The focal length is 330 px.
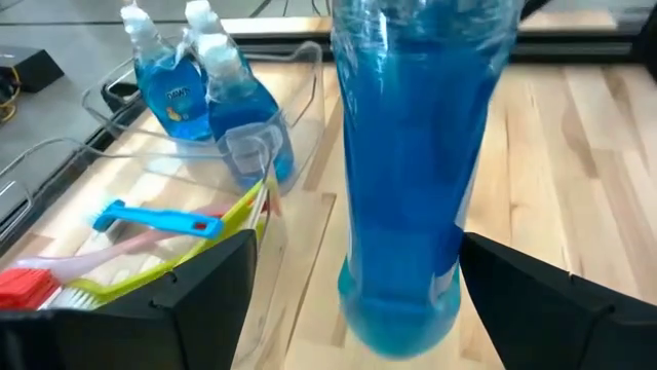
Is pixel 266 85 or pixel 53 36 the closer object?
pixel 266 85

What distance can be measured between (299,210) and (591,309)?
319mm

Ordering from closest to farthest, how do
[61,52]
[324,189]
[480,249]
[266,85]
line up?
[480,249] < [324,189] < [266,85] < [61,52]

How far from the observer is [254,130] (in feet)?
1.071

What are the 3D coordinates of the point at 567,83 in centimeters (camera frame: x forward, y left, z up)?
(45.2, -32.4, 14.4)

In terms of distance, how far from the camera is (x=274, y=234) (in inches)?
13.82

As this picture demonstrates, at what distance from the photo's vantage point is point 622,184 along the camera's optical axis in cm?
33.5

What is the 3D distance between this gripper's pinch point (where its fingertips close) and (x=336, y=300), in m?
0.202

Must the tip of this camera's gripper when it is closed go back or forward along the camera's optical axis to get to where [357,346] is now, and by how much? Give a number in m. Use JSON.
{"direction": "forward", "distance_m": 0.157}

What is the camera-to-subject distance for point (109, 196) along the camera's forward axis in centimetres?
41.5

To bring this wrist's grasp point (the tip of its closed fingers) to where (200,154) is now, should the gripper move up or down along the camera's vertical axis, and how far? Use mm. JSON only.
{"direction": "up", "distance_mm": 65}

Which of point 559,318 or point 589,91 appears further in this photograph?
point 589,91

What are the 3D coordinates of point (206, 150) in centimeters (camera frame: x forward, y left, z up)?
(45.5, 17.1, 5.2)

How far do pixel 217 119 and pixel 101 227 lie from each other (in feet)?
0.570

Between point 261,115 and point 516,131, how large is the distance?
306 millimetres

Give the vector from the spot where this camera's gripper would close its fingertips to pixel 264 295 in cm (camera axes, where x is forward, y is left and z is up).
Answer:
(19.7, 7.2, -8.0)

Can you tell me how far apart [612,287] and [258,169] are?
338mm

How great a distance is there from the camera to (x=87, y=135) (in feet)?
1.571

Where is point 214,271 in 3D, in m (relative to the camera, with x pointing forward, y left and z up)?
(0.076, 0.027, -0.019)

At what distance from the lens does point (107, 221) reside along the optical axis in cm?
34.6

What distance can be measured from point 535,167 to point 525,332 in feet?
1.134

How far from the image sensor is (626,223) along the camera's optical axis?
12.07 inches

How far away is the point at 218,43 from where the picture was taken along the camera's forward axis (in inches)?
10.86

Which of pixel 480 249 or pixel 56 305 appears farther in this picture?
pixel 56 305

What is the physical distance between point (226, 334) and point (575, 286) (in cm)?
8.1

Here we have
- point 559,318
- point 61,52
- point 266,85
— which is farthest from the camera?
point 61,52

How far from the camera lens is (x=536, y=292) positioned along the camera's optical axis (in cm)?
7.2
